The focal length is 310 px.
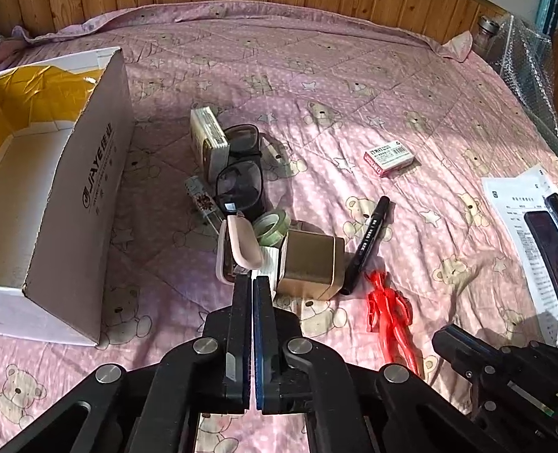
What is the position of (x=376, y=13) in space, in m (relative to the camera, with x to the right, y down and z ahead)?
(0.270, -0.542, 0.638)

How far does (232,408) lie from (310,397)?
0.019 metres

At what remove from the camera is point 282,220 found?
28.2 cm

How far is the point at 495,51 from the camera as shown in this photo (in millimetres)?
638

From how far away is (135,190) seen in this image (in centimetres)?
31.3

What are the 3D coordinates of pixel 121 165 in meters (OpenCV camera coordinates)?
(-0.175, -0.066, 0.309)

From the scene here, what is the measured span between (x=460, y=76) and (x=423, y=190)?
0.516 m

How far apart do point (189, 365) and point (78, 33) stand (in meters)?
0.771

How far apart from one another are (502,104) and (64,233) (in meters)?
0.884

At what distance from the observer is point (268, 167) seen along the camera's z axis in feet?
1.173

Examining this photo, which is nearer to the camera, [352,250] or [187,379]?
[187,379]

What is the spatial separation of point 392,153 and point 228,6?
50.9 centimetres

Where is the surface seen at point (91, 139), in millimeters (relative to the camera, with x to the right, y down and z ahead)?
(-158, -72, 221)

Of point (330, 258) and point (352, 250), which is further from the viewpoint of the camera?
point (352, 250)

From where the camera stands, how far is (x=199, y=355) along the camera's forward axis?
72 millimetres

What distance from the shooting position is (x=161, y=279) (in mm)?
263

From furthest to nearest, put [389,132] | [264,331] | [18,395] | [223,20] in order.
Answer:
[223,20] → [389,132] → [18,395] → [264,331]

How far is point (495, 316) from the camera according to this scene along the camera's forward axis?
277mm

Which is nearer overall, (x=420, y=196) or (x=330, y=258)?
(x=330, y=258)

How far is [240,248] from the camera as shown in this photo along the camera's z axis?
24.4 cm

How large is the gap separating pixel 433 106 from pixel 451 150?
12.0 centimetres

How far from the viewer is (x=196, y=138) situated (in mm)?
327

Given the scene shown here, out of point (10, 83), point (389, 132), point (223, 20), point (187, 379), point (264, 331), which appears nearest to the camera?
point (187, 379)
